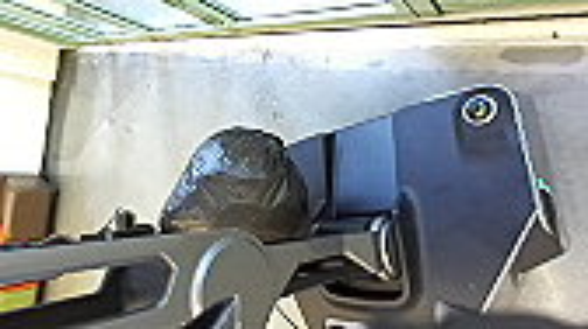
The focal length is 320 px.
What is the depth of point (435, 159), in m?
0.639
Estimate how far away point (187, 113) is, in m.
1.757
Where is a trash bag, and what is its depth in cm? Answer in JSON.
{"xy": [236, 180], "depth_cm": 56.0}
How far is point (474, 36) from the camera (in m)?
0.814
